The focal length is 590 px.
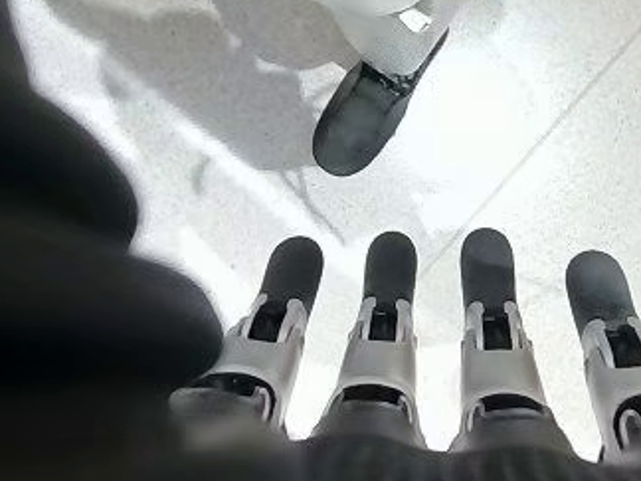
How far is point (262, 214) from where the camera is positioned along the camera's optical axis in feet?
1.92

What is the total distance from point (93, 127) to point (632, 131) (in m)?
0.51

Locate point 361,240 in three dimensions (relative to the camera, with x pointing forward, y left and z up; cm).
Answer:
(58.4, -4.1, 0.0)

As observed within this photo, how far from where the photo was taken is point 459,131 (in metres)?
0.56

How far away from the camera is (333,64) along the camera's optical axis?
55.1 centimetres

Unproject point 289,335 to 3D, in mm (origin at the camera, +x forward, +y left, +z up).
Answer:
(116, 6, -19)

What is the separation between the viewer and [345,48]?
1.791 feet

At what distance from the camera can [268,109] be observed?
0.56 m

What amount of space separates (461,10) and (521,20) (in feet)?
0.18

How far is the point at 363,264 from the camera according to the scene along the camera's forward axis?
1.931ft

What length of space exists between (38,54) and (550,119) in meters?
0.47

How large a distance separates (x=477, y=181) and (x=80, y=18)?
39.1 cm

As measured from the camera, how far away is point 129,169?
1.920 feet

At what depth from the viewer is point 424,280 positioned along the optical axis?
588 millimetres

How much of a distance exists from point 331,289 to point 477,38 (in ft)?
0.91

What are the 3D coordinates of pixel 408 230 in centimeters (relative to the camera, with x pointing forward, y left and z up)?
(57.9, -8.8, 1.0)

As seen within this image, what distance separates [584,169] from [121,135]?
1.453 ft

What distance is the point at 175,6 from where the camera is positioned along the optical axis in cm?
55.3
